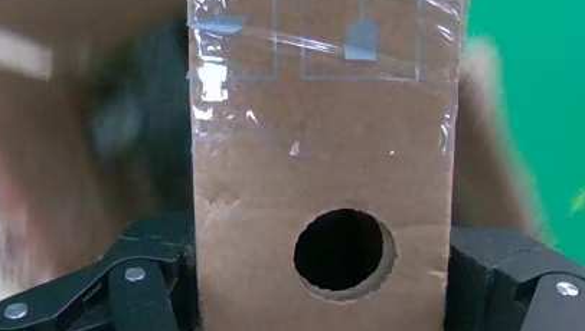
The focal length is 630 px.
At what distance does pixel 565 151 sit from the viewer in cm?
50.1

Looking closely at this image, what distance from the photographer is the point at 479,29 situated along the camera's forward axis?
0.496 meters

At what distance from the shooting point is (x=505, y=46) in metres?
0.496

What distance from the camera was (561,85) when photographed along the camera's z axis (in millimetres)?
498

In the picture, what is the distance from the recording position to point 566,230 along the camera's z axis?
0.505 metres

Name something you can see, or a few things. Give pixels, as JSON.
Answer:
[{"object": "box", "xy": [336, 88]}]
